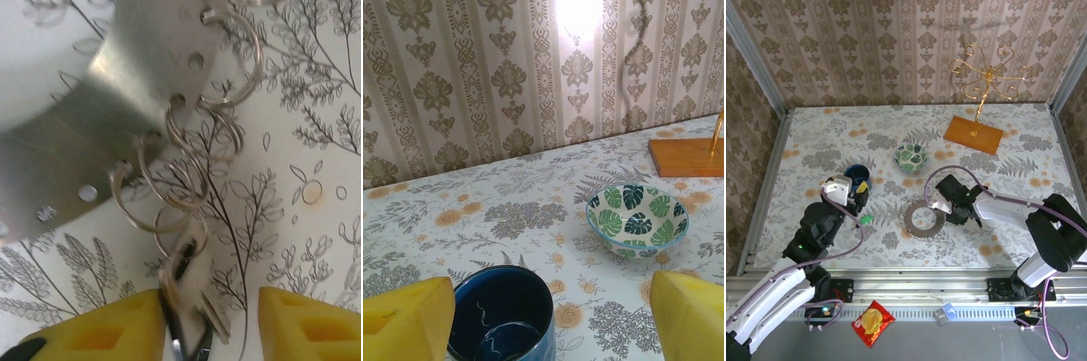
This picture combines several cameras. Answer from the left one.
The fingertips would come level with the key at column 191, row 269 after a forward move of 0.5cm.
